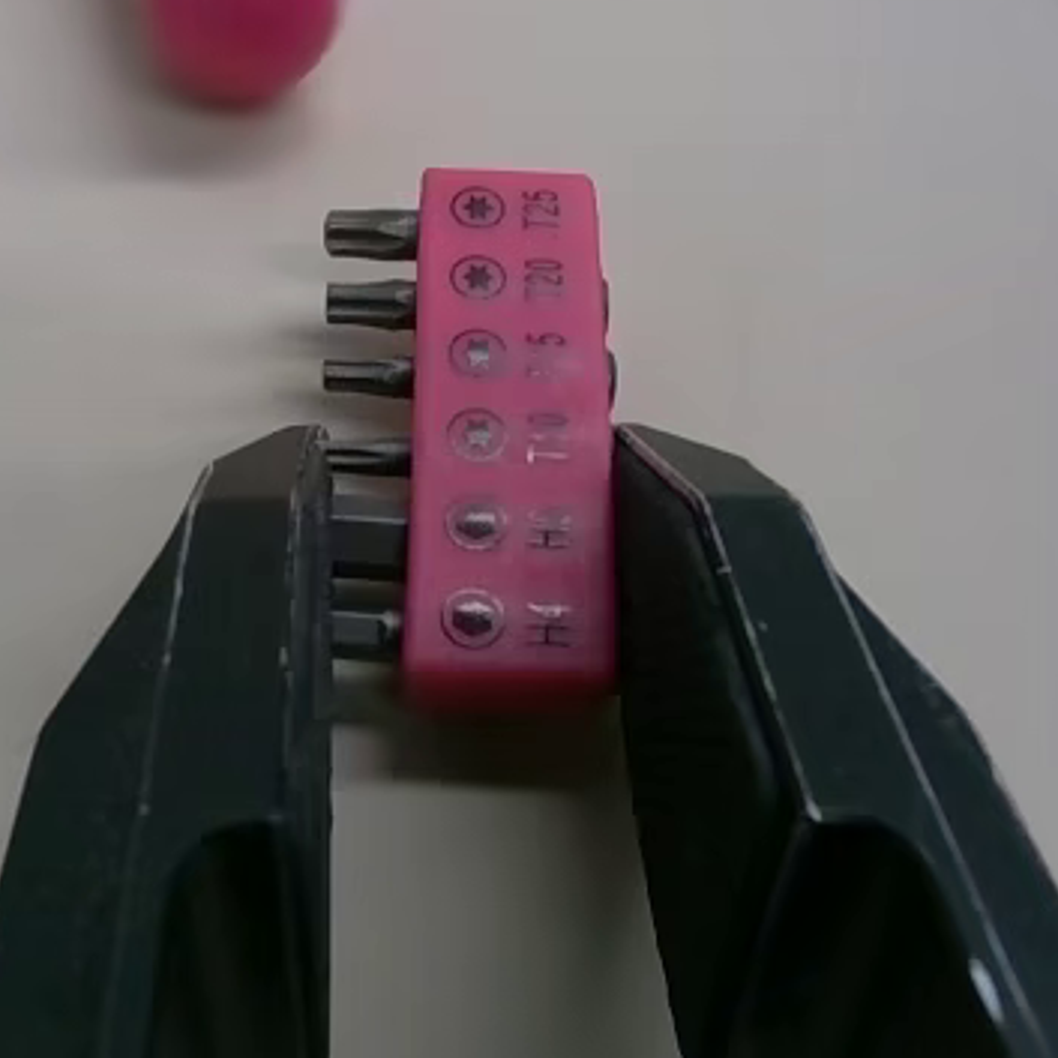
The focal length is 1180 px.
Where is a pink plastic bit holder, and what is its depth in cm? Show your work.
Location: (505, 292)
Edge pixels: (412, 436), (612, 436)
Apparent size = 612 − 412 = 200 px
Physical size ≈ 1.6 cm
Distance from the camera = focal length × physical size / apparent size = 1180 × 1.6 / 200 = 9.4 cm
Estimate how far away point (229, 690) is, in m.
0.06
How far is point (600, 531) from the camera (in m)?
0.09
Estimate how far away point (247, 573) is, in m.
0.07
